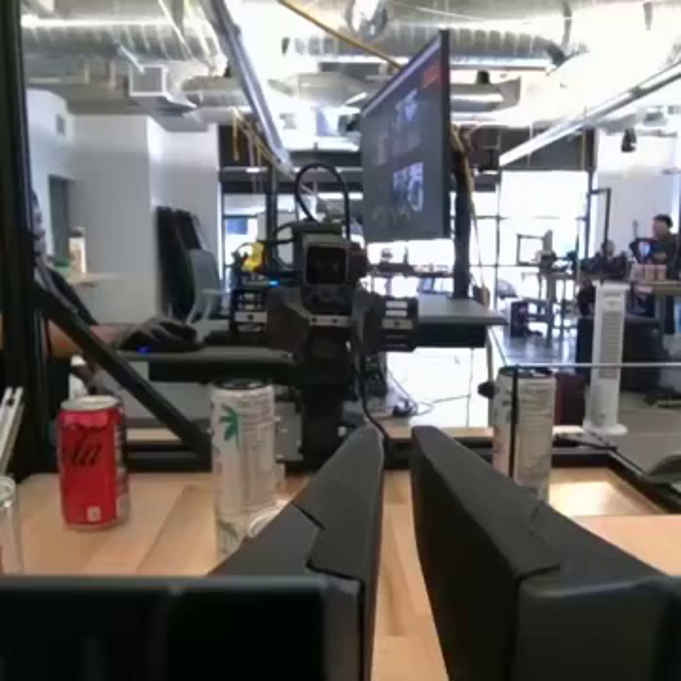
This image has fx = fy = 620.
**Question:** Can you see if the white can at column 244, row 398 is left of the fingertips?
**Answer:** Yes

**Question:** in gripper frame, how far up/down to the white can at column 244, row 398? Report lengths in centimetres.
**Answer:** 17.6 cm down

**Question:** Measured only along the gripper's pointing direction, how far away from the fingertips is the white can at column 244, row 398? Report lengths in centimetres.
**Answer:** 38.7 cm

